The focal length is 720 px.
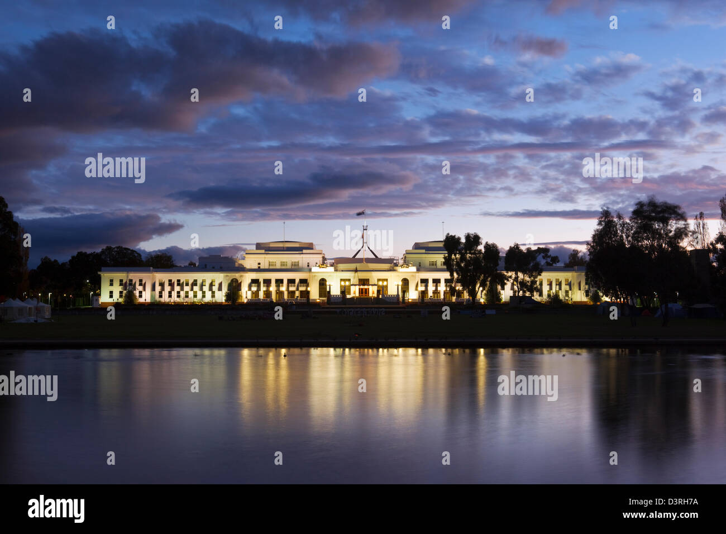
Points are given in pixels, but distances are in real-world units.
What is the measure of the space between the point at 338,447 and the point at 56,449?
194 inches

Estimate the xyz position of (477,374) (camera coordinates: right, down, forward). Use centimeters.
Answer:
(376, 352, 2373)

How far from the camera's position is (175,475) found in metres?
11.0

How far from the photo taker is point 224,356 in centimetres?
3083

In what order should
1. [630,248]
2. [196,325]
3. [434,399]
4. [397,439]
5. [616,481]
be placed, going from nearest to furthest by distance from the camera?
[616,481], [397,439], [434,399], [196,325], [630,248]

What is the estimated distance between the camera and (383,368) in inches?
1009

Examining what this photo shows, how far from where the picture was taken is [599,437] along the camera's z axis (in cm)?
1367

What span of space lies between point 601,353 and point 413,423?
1947cm

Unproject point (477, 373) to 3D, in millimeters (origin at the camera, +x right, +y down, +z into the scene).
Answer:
(3818, 3539, 24094)

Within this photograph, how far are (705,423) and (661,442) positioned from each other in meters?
2.45

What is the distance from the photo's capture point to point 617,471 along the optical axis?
11156 mm

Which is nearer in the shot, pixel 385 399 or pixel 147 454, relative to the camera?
pixel 147 454

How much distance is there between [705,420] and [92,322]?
63548 mm

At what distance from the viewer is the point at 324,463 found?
458 inches

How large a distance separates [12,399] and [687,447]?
15786 millimetres

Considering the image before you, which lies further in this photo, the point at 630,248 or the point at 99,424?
the point at 630,248

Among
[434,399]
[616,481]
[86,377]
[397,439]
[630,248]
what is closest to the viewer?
[616,481]

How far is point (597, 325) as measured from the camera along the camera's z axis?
57.1m

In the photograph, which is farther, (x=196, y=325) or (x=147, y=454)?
(x=196, y=325)

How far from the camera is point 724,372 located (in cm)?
2402

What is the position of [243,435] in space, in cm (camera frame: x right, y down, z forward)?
(-227, 321, 1378)

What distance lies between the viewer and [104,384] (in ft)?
69.6

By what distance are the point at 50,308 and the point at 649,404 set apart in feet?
227
